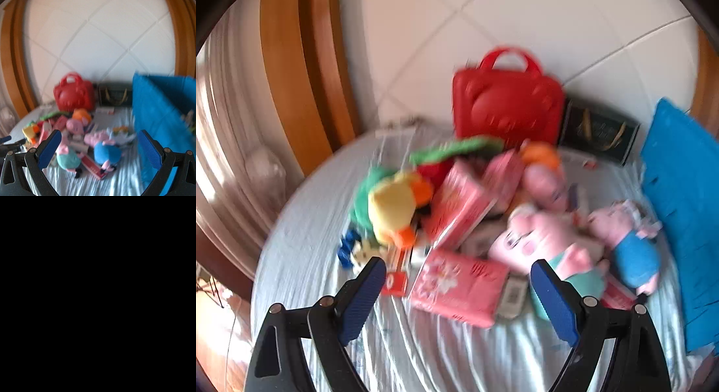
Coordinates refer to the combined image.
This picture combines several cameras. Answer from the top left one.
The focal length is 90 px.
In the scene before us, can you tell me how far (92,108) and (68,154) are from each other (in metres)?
0.40

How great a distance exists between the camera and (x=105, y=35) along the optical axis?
60.1 centimetres

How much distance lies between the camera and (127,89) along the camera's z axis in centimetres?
61.4

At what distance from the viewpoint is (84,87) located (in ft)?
1.94

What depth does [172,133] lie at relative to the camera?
0.368 ft

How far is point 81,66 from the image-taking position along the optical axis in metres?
0.74

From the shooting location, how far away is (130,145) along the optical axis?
369 millimetres

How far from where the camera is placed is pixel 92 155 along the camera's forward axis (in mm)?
360

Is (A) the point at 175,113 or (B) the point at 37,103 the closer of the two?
(A) the point at 175,113

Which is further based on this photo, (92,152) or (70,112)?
(70,112)

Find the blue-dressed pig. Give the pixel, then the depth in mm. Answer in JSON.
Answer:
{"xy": [106, 152], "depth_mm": 299}

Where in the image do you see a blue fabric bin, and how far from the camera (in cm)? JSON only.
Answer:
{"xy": [159, 108], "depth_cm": 17.5}

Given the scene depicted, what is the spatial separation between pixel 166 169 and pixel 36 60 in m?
1.06

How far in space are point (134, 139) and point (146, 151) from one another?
0.37 meters

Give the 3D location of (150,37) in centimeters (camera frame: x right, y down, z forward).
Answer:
(41.6, -50.1, 54.4)

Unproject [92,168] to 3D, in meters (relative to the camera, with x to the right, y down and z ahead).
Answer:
(-0.023, 0.280, 0.289)

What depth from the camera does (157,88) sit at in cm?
45.4

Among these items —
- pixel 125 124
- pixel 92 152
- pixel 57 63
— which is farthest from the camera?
pixel 57 63

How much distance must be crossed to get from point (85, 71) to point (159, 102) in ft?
2.20
